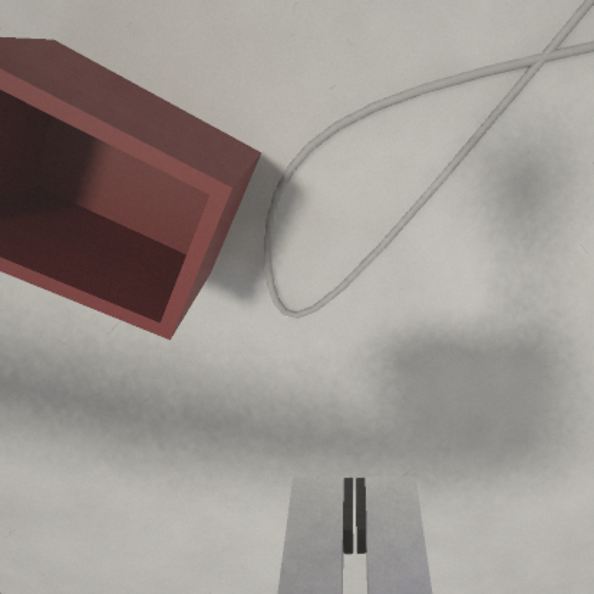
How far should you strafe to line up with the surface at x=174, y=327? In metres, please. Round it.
left by 0.07 metres
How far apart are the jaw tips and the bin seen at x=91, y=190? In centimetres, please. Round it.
20 centimetres
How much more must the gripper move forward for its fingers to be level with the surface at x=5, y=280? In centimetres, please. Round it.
15 centimetres
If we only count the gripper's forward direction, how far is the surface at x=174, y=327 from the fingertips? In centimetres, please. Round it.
8 centimetres
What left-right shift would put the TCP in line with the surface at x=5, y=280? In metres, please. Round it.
left by 0.18 metres
